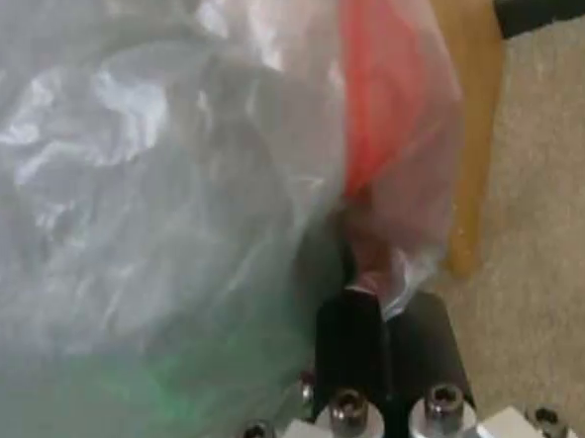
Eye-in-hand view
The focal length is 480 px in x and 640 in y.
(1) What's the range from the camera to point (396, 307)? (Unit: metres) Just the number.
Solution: 0.130
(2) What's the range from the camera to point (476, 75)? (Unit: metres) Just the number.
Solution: 0.630
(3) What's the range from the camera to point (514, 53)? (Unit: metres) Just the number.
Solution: 0.695
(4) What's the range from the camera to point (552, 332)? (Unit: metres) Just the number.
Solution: 0.492
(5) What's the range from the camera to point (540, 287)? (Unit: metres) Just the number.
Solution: 0.521
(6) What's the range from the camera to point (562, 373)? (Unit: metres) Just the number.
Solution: 0.471
